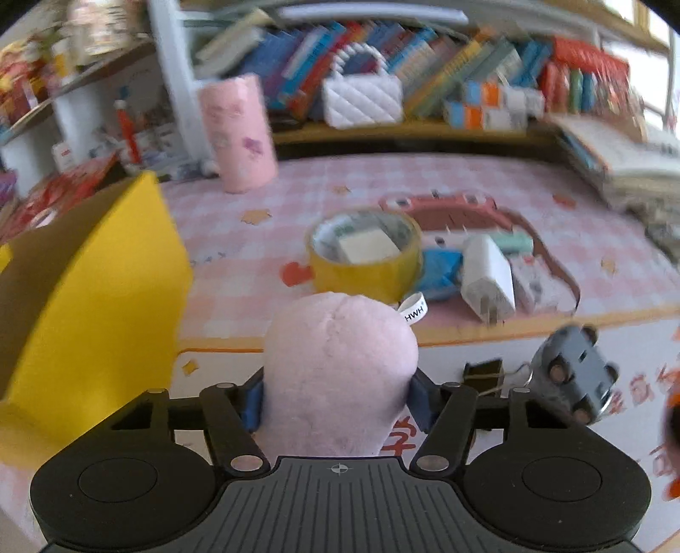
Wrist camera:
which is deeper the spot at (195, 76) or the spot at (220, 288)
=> The spot at (195, 76)
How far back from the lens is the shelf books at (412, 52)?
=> About 16.1 inches
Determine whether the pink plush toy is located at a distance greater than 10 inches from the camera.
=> No
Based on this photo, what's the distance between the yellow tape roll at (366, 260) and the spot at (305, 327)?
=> About 4.9 inches
